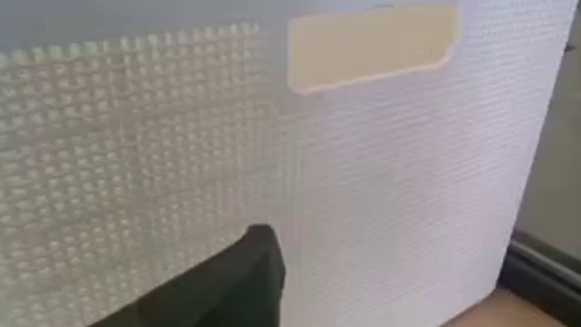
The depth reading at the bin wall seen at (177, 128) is 0.178 meters.
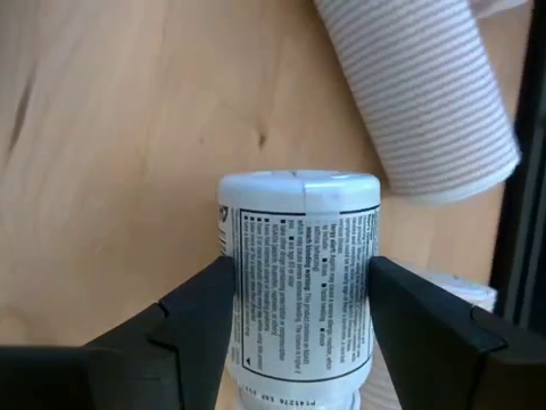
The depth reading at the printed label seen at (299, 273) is 0.094 meters.
